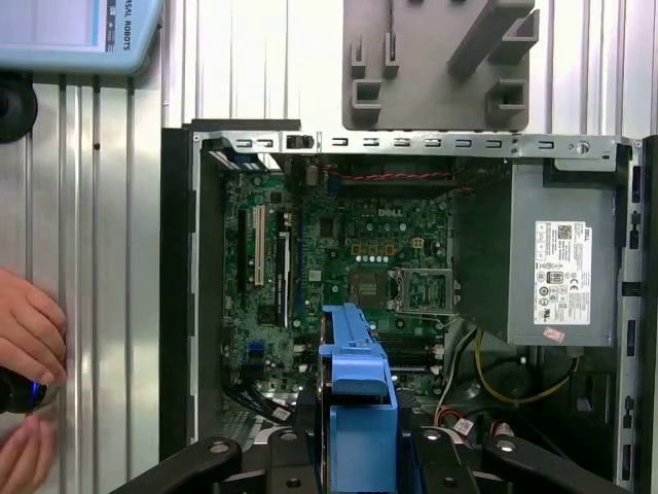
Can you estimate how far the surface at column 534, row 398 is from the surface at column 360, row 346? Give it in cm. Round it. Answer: approx. 32 cm
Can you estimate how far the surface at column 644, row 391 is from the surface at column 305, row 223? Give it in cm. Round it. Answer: approx. 33 cm
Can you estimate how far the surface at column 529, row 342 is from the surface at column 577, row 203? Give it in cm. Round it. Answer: approx. 11 cm
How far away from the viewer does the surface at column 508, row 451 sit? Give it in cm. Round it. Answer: approx. 11 cm
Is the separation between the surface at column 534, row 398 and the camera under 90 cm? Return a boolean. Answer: true
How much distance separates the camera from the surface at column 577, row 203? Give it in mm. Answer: approx. 304 mm
